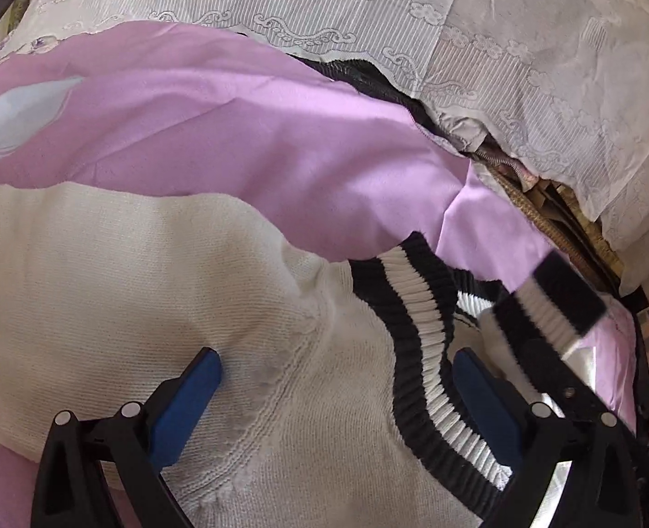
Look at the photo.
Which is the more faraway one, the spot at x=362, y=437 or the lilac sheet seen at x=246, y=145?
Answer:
The lilac sheet seen at x=246, y=145.
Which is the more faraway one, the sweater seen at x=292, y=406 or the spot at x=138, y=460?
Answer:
The sweater seen at x=292, y=406.
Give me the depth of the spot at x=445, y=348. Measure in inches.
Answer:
6.2 inches.
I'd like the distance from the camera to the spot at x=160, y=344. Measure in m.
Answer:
0.100 meters.
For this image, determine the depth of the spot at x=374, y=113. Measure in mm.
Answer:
311 millimeters.
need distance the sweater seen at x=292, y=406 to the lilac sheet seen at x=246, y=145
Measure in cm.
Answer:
18.9 centimeters.
